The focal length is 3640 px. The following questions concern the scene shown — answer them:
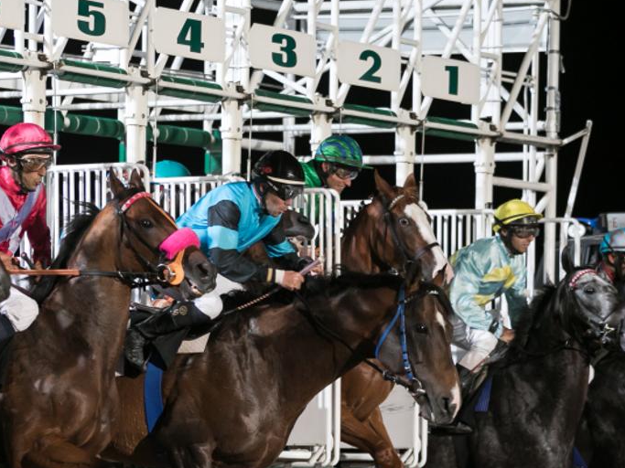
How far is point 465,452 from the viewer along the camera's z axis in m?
20.7

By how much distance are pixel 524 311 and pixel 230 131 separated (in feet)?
16.1

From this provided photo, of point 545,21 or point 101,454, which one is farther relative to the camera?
point 545,21

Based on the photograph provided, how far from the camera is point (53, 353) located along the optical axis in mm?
16678

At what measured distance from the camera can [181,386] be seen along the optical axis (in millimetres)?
17942

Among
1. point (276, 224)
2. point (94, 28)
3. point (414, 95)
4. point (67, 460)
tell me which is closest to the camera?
point (67, 460)

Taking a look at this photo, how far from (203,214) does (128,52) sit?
577cm

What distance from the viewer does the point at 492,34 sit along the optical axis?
29673 millimetres

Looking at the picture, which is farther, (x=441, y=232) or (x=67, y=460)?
(x=441, y=232)

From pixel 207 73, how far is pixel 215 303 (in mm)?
10452

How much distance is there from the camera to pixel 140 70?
24.2m

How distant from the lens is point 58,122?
28305 millimetres

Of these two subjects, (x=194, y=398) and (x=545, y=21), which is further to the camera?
(x=545, y=21)

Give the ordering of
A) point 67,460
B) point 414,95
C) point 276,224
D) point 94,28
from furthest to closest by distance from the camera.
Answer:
point 414,95 > point 94,28 > point 276,224 > point 67,460

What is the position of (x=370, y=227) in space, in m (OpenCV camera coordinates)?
(0.31, -0.04, 19.58)

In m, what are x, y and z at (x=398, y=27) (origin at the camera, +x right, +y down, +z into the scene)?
(0.65, -1.57, 27.73)

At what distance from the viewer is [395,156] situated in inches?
1113

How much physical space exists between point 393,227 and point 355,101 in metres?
18.9

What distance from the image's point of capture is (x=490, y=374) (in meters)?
20.9

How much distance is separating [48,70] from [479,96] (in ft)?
20.4

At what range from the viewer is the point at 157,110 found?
27.3 meters

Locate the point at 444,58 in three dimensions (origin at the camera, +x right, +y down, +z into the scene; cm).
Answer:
(102, -136, 2826)

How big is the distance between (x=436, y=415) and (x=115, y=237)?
5.86ft
